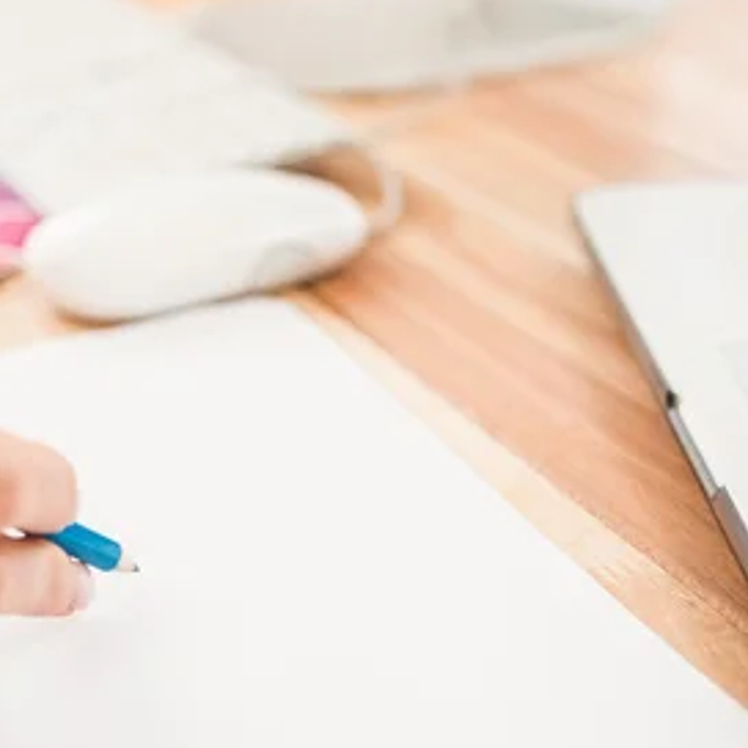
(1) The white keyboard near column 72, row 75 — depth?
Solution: It's 34.3 in away.
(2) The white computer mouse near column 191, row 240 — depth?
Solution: It's 27.5 in away.
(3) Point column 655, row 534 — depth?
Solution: It's 23.4 in away.
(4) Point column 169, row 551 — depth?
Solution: It's 23.4 in away.
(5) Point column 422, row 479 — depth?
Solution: It's 24.2 in away.
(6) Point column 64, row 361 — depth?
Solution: It's 26.9 in away.
